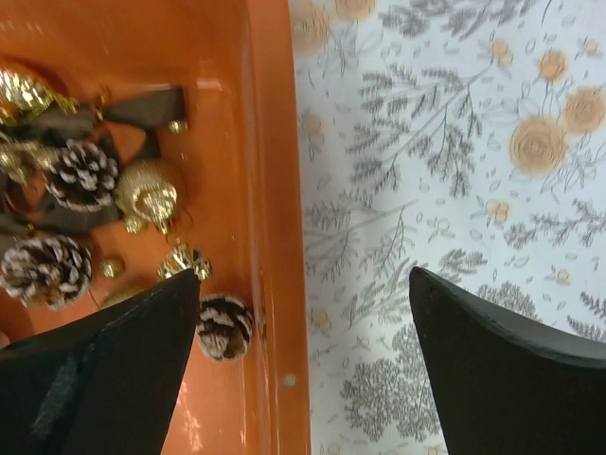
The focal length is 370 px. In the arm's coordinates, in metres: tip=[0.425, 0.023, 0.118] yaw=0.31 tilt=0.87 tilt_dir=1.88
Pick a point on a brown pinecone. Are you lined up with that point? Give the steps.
Brown pinecone: pixel (223, 329)
Going straight down, the gripper lands at: (302, 279)
Error right in the image ≈ -0.046 m
Error up in the image ≈ -0.037 m
Image right, in the arm's axes = (cos(yaw), sin(yaw)) = (cos(0.31), sin(0.31)) = (0.952, 0.305)
Image up, in the arm's axes = (-sin(yaw), cos(yaw)) = (-0.305, 0.952)
Move = error right * image right + error up * image up = -0.046 * (0.952, 0.305) + (-0.037) * (-0.305, 0.952) = (-0.033, -0.049) m
New position = tip + move = (0.425, 0.023) + (-0.033, -0.049) = (0.392, -0.026) m
Distance to move = sqrt((-0.033)^2 + (-0.049)^2) = 0.059 m
Lined up (within 0.02 m)? 0.059 >= 0.02, so no
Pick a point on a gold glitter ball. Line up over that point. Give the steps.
Gold glitter ball: pixel (112, 265)
Going straight down, the gripper lands at: (302, 279)
Error right in the image ≈ -0.123 m
Error up in the image ≈ -0.001 m
Image right, in the arm's axes = (cos(yaw), sin(yaw)) = (cos(0.31), sin(0.31)) = (0.952, 0.305)
Image up, in the arm's axes = (-sin(yaw), cos(yaw)) = (-0.305, 0.952)
Move = error right * image right + error up * image up = -0.123 * (0.952, 0.305) + (-0.001) * (-0.305, 0.952) = (-0.117, -0.038) m
New position = tip + move = (0.425, 0.023) + (-0.117, -0.038) = (0.308, -0.015) m
Distance to move = sqrt((-0.117)^2 + (-0.038)^2) = 0.123 m
Lined up to begin with (within 0.02 m)? 0.123 >= 0.02, so no
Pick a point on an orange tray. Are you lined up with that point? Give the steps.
Orange tray: pixel (225, 49)
Going straight down, the gripper lands at: (302, 279)
Error right in the image ≈ -0.044 m
Error up in the image ≈ 0.124 m
Image right, in the arm's axes = (cos(yaw), sin(yaw)) = (cos(0.31), sin(0.31)) = (0.952, 0.305)
Image up, in the arm's axes = (-sin(yaw), cos(yaw)) = (-0.305, 0.952)
Move = error right * image right + error up * image up = -0.044 * (0.952, 0.305) + 0.124 * (-0.305, 0.952) = (-0.080, 0.105) m
New position = tip + move = (0.425, 0.023) + (-0.080, 0.105) = (0.345, 0.128) m
Distance to move = sqrt((-0.080)^2 + 0.105^2) = 0.132 m
Lined up (within 0.02 m)? 0.132 >= 0.02, so no
